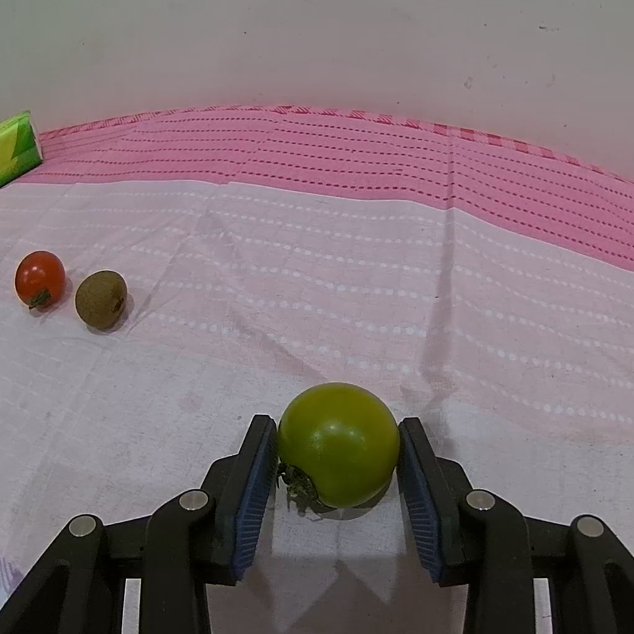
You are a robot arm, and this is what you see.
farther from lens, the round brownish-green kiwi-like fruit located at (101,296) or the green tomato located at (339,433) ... the round brownish-green kiwi-like fruit
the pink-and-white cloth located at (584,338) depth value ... 152 mm
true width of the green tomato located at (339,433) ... 34 mm
